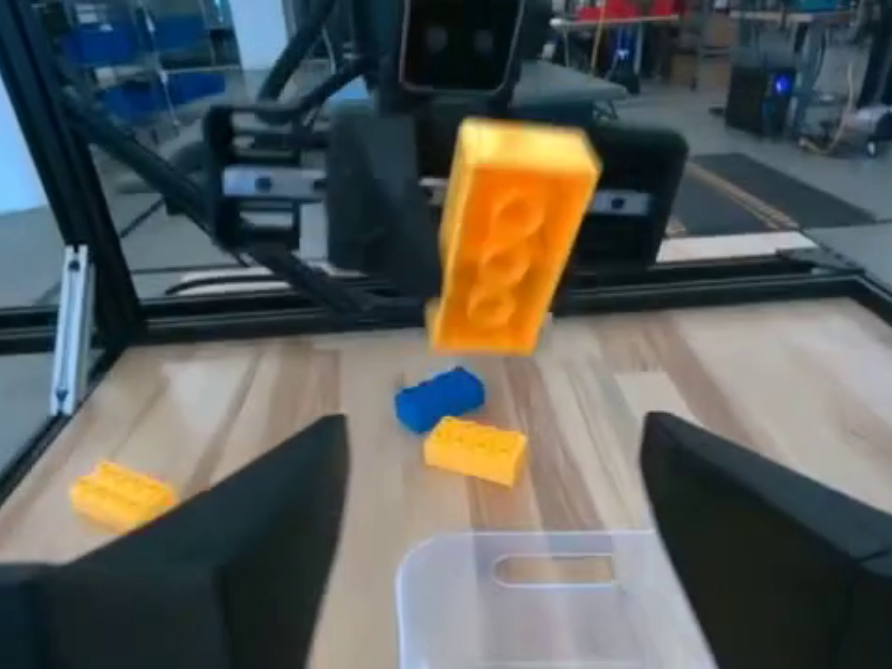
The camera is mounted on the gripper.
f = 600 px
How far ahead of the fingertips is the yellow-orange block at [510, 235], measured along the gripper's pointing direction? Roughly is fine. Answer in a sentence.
Along where the gripper points, the separation between its tips and the yellow-orange block at [510, 235] is 6 cm.
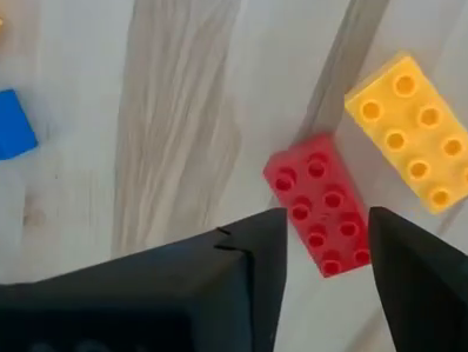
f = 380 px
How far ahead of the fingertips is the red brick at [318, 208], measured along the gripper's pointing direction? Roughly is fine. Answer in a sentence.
Along where the gripper points, the separation between its tips and the red brick at [318, 208] is 6 cm.
